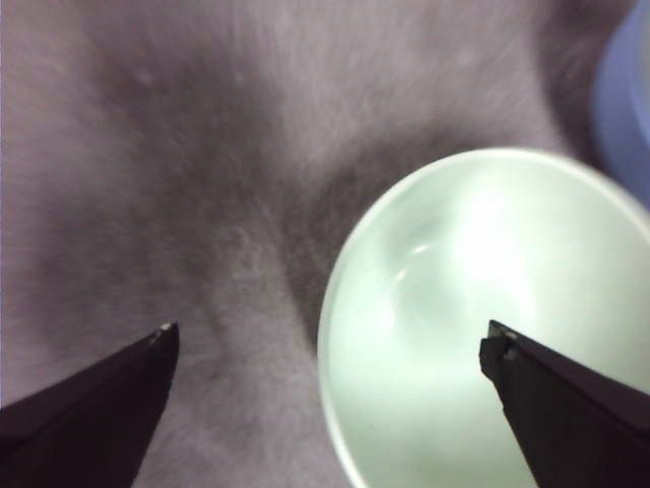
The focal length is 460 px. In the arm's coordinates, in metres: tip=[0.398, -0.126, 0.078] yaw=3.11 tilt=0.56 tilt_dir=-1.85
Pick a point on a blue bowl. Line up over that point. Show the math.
Blue bowl: at (622, 94)
Going straight down, the gripper lands at: (328, 337)
Gap right in the image ≈ 0.127 m
Gap up in the image ≈ 0.100 m
Image right, in the arm's axes = (cos(yaw), sin(yaw)) = (cos(3.11), sin(3.11)) = (-1.000, 0.032)
Image up, in the arm's axes = (-sin(yaw), cos(yaw)) = (-0.032, -1.000)
Move = gap right * image right + gap up * image up = 0.127 * (-1.000, 0.032) + 0.100 * (-0.032, -1.000) = (-0.130, -0.096) m
Goal = tip + move = (0.398, -0.126) + (-0.130, -0.096) = (0.268, -0.222) m
Distance to move = sqrt((-0.130)^2 + (-0.096)^2) = 0.162 m
Already lined up (within 0.02 m)? 0.162 >= 0.02, so no
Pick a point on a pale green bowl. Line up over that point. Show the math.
Pale green bowl: at (520, 238)
Going straight down, the gripper lands at: (328, 337)
Gap right in the image ≈ 0.087 m
Gap up in the image ≈ 0.041 m
Image right, in the arm's axes = (cos(yaw), sin(yaw)) = (cos(3.11), sin(3.11)) = (-1.000, 0.032)
Image up, in the arm's axes = (-sin(yaw), cos(yaw)) = (-0.032, -1.000)
Move = gap right * image right + gap up * image up = 0.087 * (-1.000, 0.032) + 0.041 * (-0.032, -1.000) = (-0.088, -0.038) m
Goal = tip + move = (0.398, -0.126) + (-0.088, -0.038) = (0.310, -0.164) m
Distance to move = sqrt((-0.088)^2 + (-0.038)^2) = 0.096 m
Already lined up (within 0.02 m)? 0.096 >= 0.02, so no
